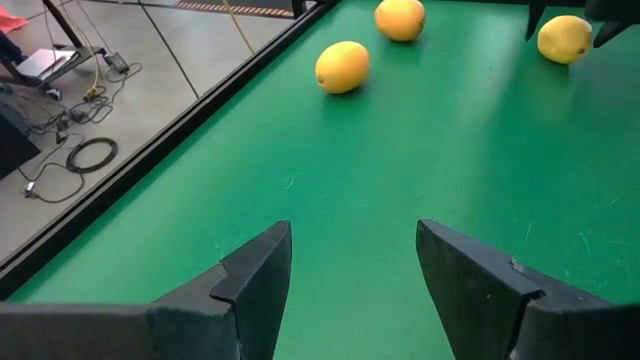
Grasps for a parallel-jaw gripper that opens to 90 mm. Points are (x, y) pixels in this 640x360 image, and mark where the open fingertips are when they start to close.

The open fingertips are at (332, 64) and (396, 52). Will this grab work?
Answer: No

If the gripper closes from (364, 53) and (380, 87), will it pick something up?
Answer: No

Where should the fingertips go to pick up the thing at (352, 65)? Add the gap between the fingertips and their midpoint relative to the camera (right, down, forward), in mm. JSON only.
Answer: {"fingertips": [[310, 74], [375, 61]], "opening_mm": 84, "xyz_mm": [26, -146, 412]}

